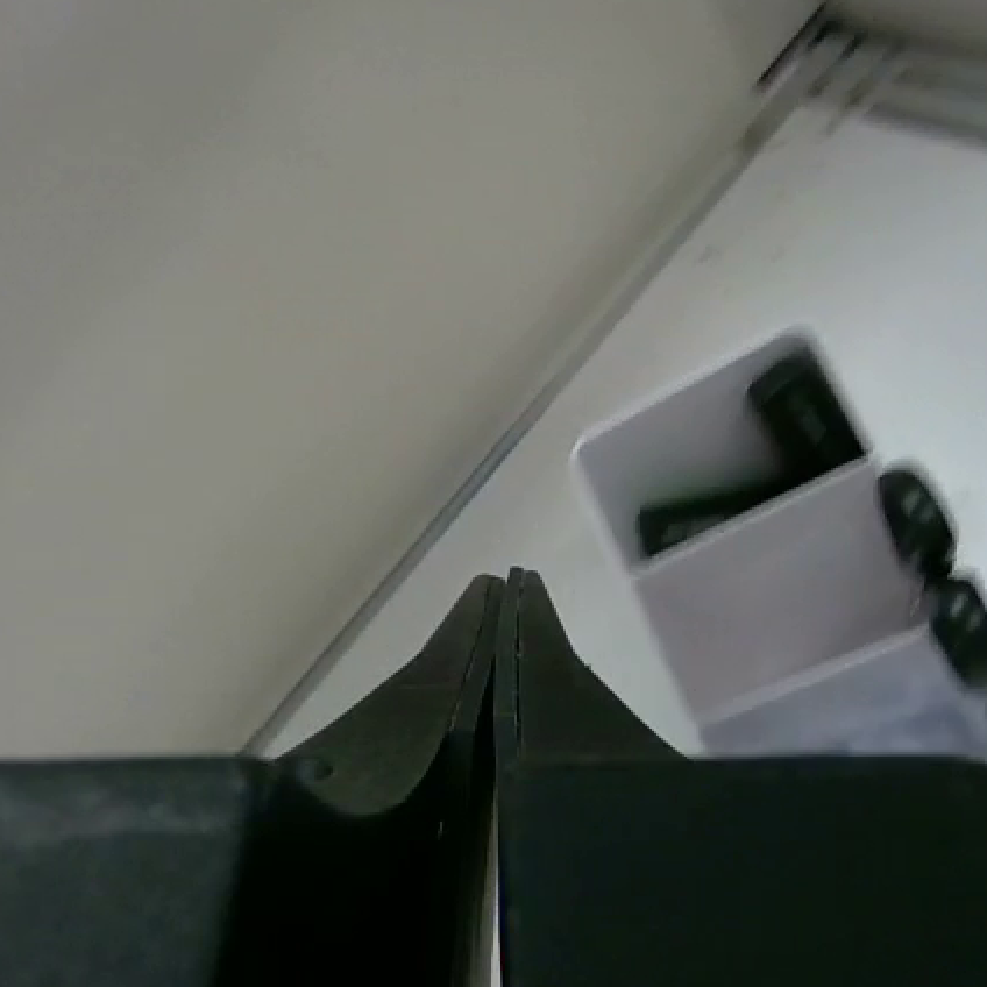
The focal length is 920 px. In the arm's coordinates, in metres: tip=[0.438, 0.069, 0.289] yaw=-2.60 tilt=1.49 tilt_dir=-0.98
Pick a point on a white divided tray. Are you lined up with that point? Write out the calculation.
White divided tray: pixel (783, 613)
Going straight down, the gripper lands at: (943, 867)
Error right in the picture ≈ -0.023 m
Error up in the picture ≈ 0.084 m
Picture right, in the arm's axes = (cos(yaw), sin(yaw)) = (cos(-2.60), sin(-2.60)) = (-0.857, -0.516)
Picture up, in the arm's axes = (-sin(yaw), cos(yaw)) = (0.516, -0.857)
Move = error right · picture right + error up · picture up = -0.023 · (-0.857, -0.516) + 0.084 · (0.516, -0.857) = (0.063, -0.060) m
New position = tip + move = (0.438, 0.069) + (0.063, -0.060) = (0.501, 0.009) m
Distance to move = √(0.063² + (-0.060)²) = 0.087 m
Lined up (within 0.02 m)? 0.087 ≥ 0.02, so no
